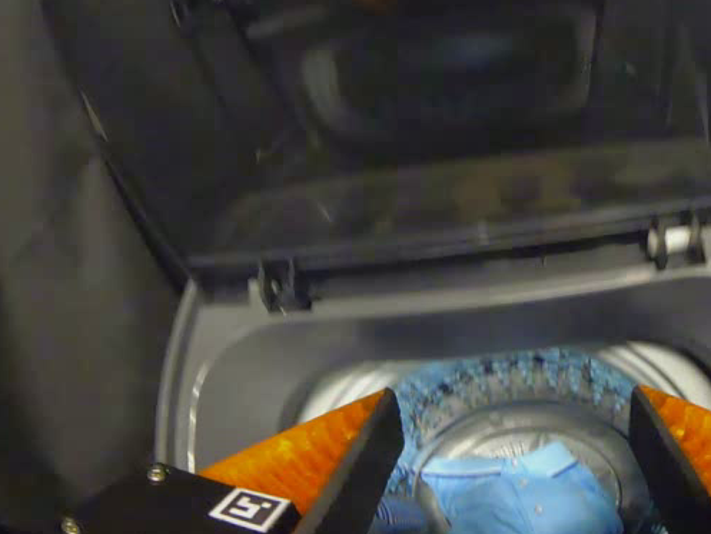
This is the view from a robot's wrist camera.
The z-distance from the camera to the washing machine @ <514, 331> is 22.8 centimeters.
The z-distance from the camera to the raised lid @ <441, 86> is 18.4 centimeters.
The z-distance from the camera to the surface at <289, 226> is 26.2 centimeters.
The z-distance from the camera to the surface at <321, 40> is 18.0 centimeters.
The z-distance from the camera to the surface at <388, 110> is 19.9 centimeters.
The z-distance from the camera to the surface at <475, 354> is 25.1 centimeters.
